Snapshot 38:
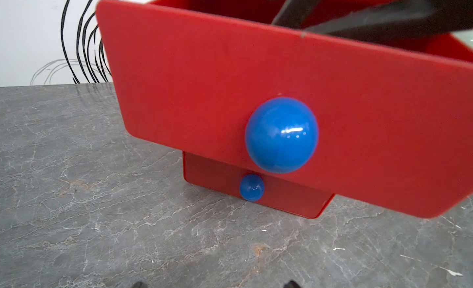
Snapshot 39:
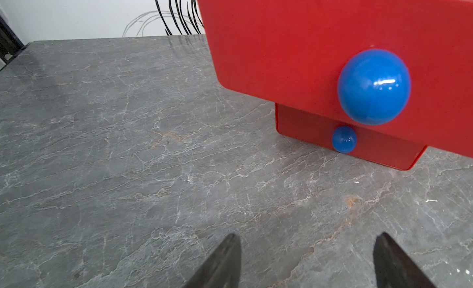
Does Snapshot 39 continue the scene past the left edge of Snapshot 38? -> Yes
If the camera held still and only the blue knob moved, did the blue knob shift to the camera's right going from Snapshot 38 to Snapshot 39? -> Yes
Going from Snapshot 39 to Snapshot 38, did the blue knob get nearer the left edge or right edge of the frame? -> Left edge
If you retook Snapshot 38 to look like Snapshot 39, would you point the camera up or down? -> Down
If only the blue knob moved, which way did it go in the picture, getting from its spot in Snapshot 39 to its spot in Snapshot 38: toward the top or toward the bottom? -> Toward the bottom
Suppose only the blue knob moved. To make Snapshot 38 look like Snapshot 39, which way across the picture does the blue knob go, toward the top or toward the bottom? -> Toward the top
